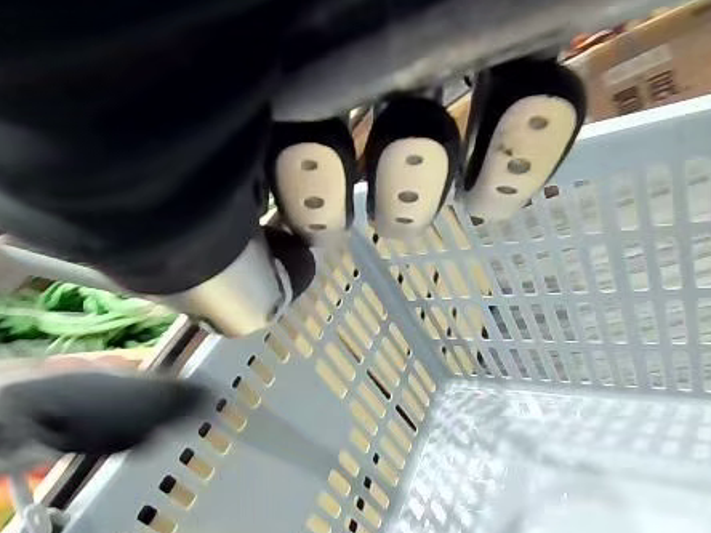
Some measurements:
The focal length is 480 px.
* **camera range to pixel (180,138):** 2.3 in
* **measured depth of pixel (399,399):** 14.2 in
* **pixel (442,290) observed depth:** 13.1 in
* **pixel (58,194) camera distance:** 2.3 in
* **camera depth of pixel (415,40):** 2.4 in
* **pixel (348,476) range from camera:** 12.6 in
* **pixel (542,128) depth:** 3.4 in
* **straight-line distance pixel (58,194) to pixel (415,40):** 1.9 in
